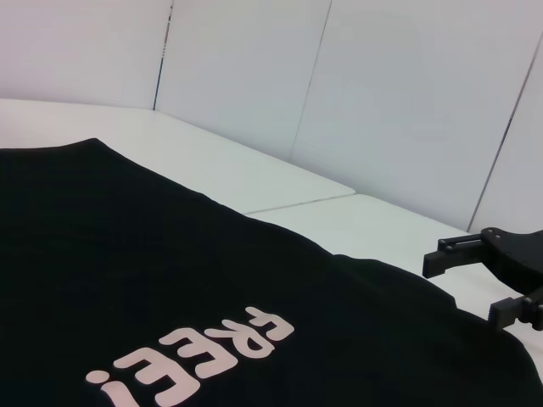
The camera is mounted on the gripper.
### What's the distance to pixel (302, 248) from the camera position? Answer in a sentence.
The camera's distance to pixel (302, 248) comes out to 22.7 inches.

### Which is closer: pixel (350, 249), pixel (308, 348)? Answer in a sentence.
Of pixel (350, 249) and pixel (308, 348), the shallower in depth is pixel (308, 348).

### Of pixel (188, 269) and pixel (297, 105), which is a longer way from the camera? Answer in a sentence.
In this photo, of pixel (188, 269) and pixel (297, 105), the more distant one is pixel (297, 105).

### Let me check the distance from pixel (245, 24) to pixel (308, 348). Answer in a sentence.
The vector from pixel (245, 24) to pixel (308, 348) has a length of 31.5 inches.

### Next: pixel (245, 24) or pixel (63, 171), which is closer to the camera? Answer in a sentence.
Of pixel (245, 24) and pixel (63, 171), the one in front from the camera's view is pixel (63, 171).

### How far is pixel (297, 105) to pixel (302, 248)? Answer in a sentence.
In the real scene, pixel (297, 105) and pixel (302, 248) are separated by 19.7 inches, point to point.

